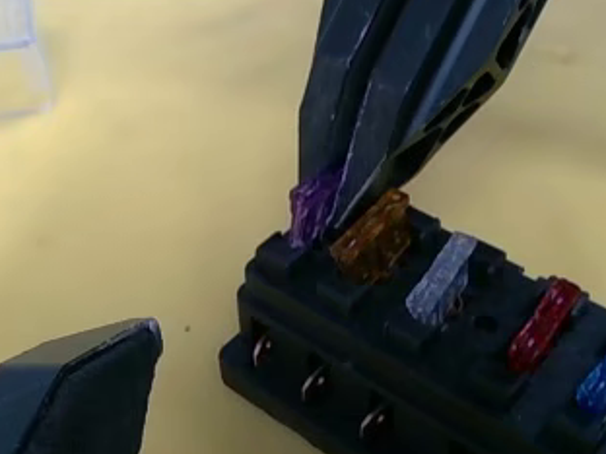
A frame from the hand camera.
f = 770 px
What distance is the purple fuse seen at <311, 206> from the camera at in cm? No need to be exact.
14
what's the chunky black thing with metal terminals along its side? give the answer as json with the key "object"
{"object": "fuse box"}
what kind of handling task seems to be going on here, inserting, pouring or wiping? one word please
inserting
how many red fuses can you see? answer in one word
one
